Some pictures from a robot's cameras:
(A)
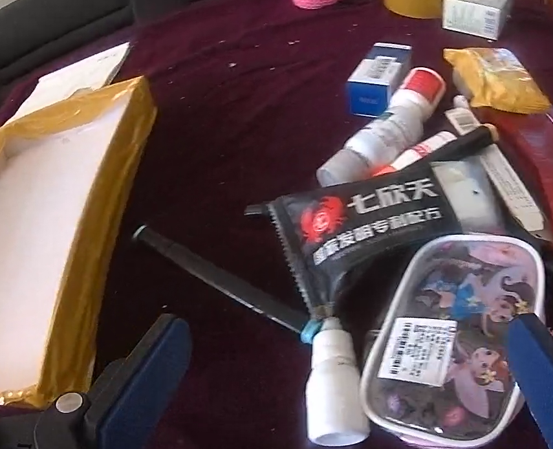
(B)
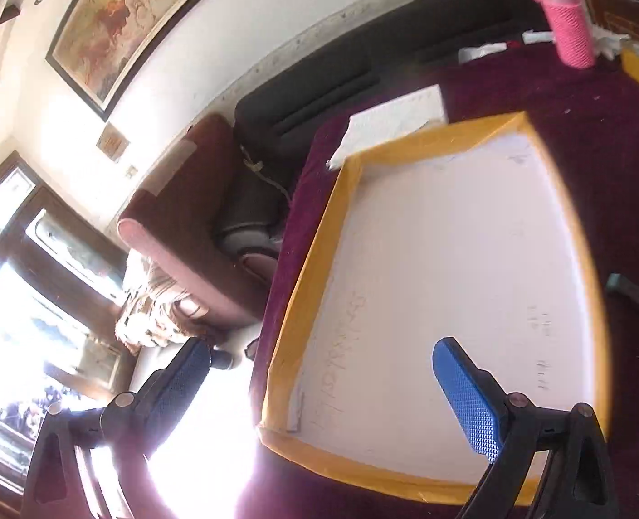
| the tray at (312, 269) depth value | 10.5 inches |
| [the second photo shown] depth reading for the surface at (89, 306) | 78.1 inches |
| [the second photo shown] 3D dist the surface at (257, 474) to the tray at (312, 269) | 7.8 inches |
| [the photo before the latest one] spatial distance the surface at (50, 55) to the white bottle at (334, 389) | 59.5 inches |
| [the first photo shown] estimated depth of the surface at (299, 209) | 8.6 inches |
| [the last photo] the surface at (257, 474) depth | 7.0 inches |
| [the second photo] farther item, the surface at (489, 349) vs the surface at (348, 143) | the surface at (348, 143) |
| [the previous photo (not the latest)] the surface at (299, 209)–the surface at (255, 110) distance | 6.6 inches |
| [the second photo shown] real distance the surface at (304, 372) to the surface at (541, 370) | 7.2 inches |
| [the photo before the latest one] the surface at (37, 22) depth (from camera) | 44.8 inches |
